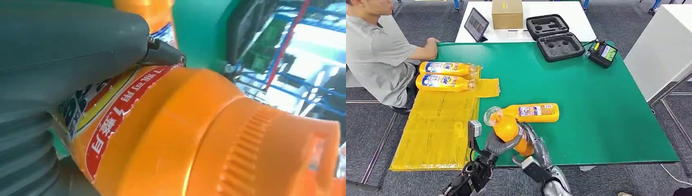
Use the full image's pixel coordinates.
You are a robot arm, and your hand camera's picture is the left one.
what depth is the point at x=146, y=11 at
[1] 0.108 m [2] 0.220 m
Answer:
2
